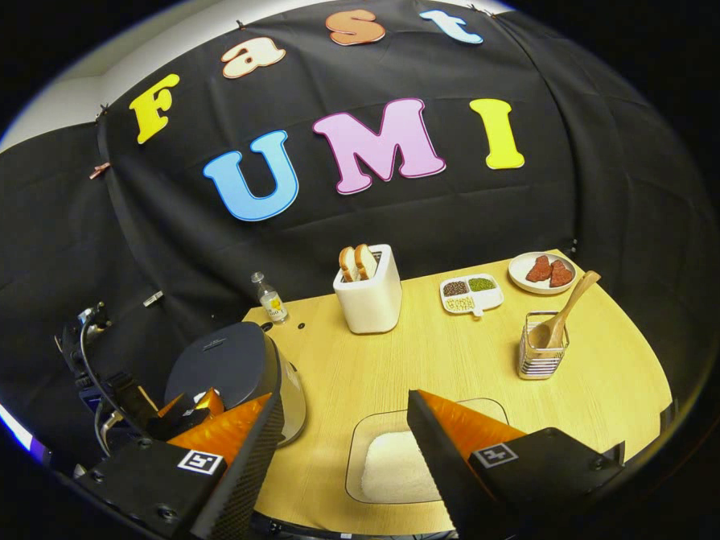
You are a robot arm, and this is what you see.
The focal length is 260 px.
What distance is the counter at (451, 357) from the camera at? -> 48.7 centimetres
Work out how much farther the spot at (416, 275) lies from the camera than the spot at (469, 109) does. -> 30.0 centimetres
Along the viewing direction, how far away is the wooden spoon at (556, 324)? -> 32.5 centimetres
Which one is farther, camera-wise: the spot at (510, 307) or the spot at (187, 257)? -> The spot at (187, 257)
